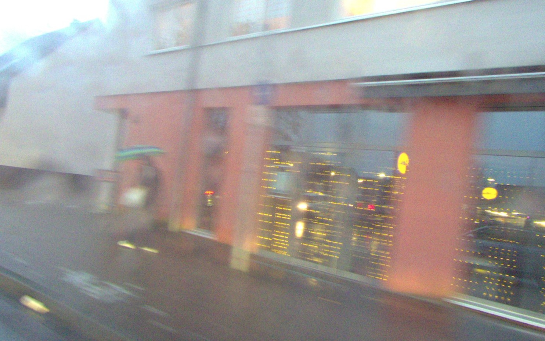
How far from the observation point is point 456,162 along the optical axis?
5177 millimetres

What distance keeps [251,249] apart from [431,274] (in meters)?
3.64

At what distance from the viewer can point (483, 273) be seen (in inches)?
193

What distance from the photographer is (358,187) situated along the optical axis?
626 cm

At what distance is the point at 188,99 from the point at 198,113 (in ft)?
1.81

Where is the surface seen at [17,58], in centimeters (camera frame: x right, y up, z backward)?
(-1244, 521, -1923)

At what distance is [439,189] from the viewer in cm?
528

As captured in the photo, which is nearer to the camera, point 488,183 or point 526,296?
point 526,296

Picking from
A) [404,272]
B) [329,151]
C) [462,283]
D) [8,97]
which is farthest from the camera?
[8,97]

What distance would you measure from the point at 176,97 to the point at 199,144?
1.50 m

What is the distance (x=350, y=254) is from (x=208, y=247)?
3102 millimetres

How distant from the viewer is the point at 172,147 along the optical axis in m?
9.37

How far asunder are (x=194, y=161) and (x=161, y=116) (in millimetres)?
1856

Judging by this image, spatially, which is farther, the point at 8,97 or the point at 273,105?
the point at 8,97

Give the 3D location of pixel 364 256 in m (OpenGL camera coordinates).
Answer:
(1.64, -1.48, -6.27)

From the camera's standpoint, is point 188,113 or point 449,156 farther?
point 188,113

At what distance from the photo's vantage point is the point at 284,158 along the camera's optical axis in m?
7.70

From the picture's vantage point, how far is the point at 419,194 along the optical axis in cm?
546

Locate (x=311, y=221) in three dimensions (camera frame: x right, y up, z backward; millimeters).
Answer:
(1021, -1279, -9225)

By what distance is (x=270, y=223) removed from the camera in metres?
7.71

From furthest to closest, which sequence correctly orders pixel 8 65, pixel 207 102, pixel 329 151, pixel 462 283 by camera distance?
pixel 8 65 → pixel 207 102 → pixel 329 151 → pixel 462 283

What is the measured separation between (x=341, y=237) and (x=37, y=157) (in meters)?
17.9

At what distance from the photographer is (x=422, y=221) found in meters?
5.37
